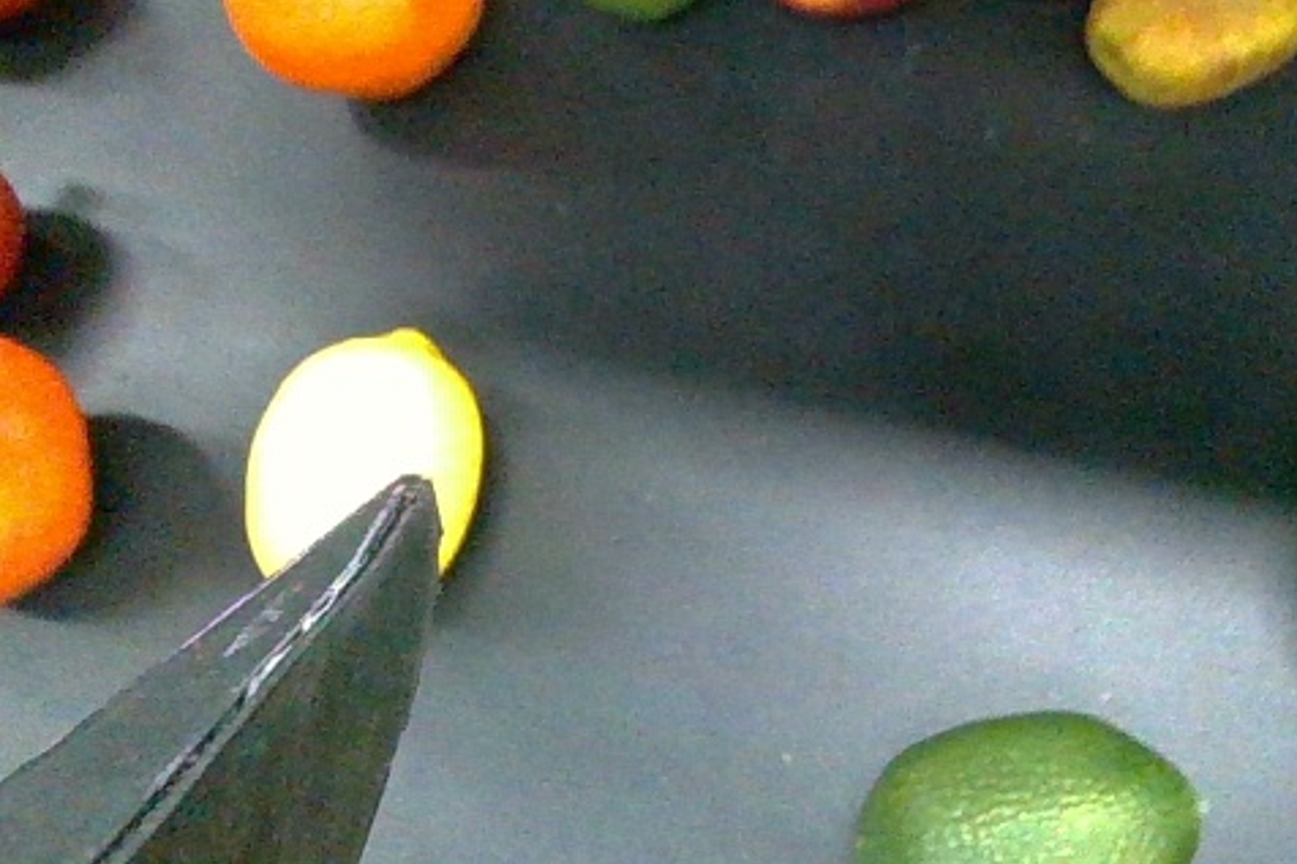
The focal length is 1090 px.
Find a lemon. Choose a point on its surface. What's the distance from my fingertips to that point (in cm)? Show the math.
Where the fingertips would meet: at (866, 519), depth ≈ 10.0 cm
Lemon: at (374, 410), depth ≈ 30.7 cm
Forward = object depth - fingertip depth = 30.7 - 10.0 = 20.7 cm
Right of the fingertips ≈ -12.3 cm
Down from the fingertips ≈ 1.6 cm
Total distance = √(forward² + right² + down²) = √(20.7² + (-12.3)² + 1.6²) = 24.1 cm
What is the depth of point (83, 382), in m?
0.394
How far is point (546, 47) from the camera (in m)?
0.427
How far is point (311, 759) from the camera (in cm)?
7.8
